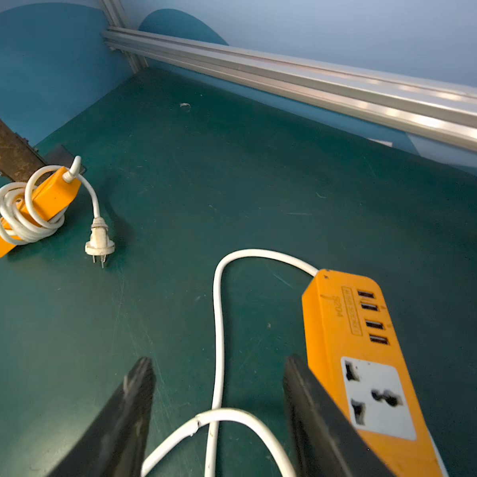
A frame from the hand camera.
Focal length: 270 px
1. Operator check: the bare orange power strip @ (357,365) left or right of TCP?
Right, judging by the image.
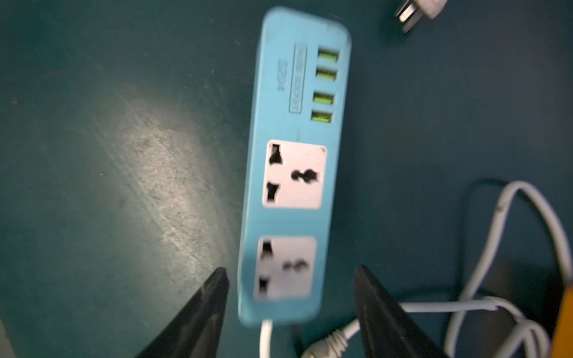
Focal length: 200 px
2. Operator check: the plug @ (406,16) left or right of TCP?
Right, judging by the image.
